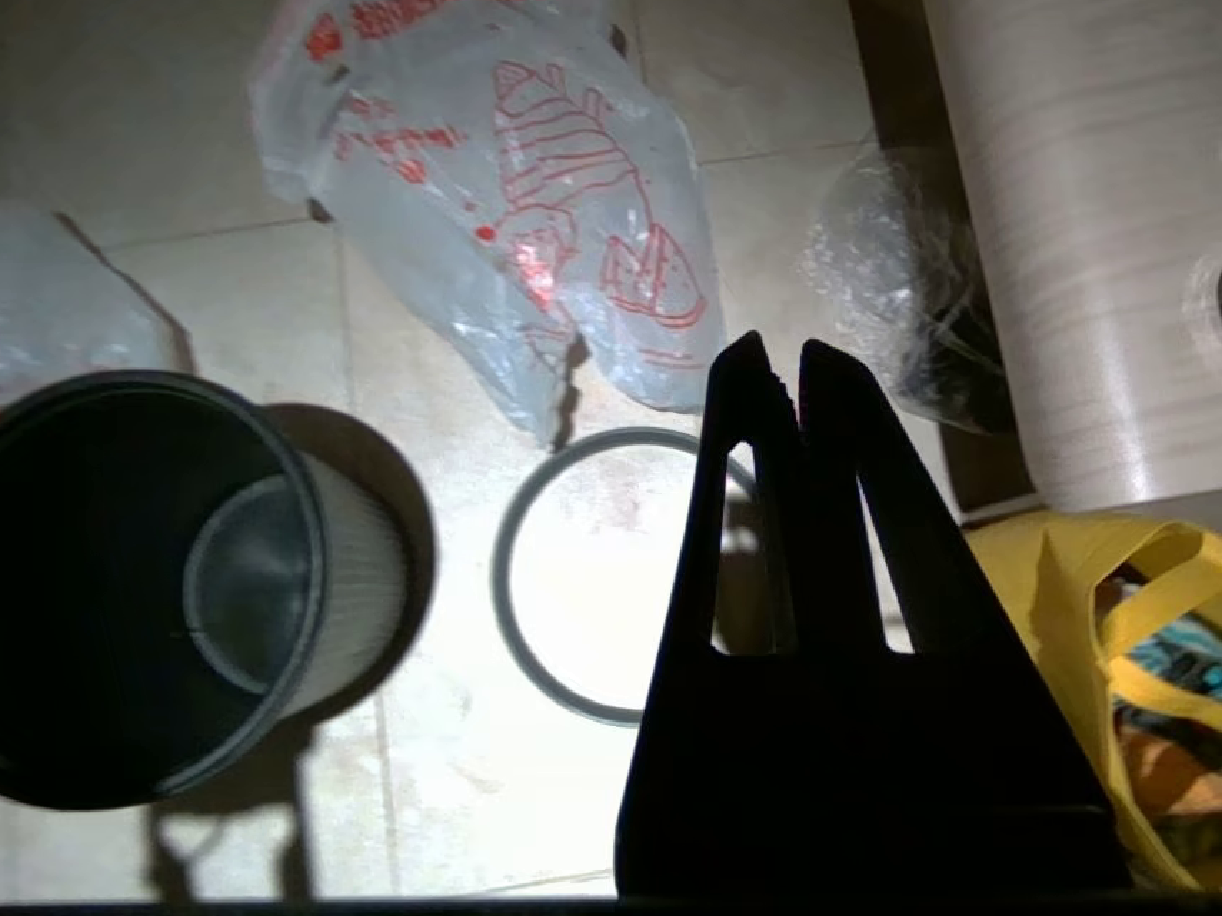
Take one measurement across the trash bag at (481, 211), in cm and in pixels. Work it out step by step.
Real size: about 27.1 cm
Edge pixels: (399, 297), (626, 63)
Size in the image = sqrt((626 - 399)^2 + (297 - 63)^2) = 326 px
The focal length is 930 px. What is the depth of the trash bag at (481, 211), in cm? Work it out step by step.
Distance = focal length * real size / size in the image = 930 * 27.1 / 326 = 77.3 cm
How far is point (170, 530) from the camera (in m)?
0.756
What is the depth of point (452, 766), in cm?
77.9
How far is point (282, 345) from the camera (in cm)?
83.5
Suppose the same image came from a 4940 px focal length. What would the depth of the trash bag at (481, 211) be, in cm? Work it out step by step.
Distance = focal length * real size / size in the image = 4940 * 27.1 / 326 = 410.7 cm
